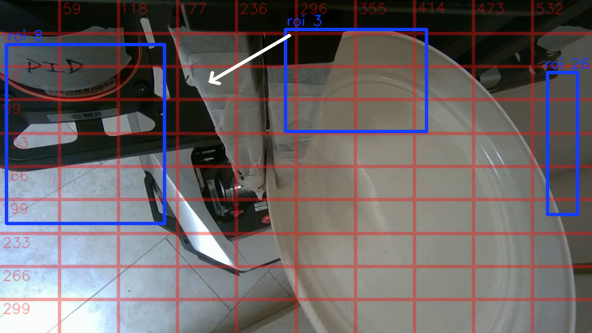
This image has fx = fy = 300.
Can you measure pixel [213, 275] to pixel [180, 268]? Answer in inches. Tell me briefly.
In the real scene, pixel [213, 275] and pixel [180, 268] are separated by 4 inches, point to point.
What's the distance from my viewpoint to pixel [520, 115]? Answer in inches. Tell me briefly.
Looking through the camera, pixel [520, 115] is about 62 inches away.
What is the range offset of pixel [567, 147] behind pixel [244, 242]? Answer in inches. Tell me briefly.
Relative to pixel [244, 242], pixel [567, 147] is further back by 22 inches.
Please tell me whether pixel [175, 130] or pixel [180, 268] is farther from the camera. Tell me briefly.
From the camera's viewpoint, the farther of pixel [175, 130] and pixel [180, 268] is pixel [180, 268].
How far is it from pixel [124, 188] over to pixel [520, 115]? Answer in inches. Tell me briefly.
In the real scene, pixel [124, 188] and pixel [520, 115] are separated by 75 inches, point to point.
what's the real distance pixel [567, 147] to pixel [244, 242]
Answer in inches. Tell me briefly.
The Euclidean distance from pixel [567, 147] to pixel [244, 242] measures 62 inches.
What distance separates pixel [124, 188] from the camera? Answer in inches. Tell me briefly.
Pixel [124, 188] sits 40 inches from the camera.
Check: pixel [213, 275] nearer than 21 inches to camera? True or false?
false
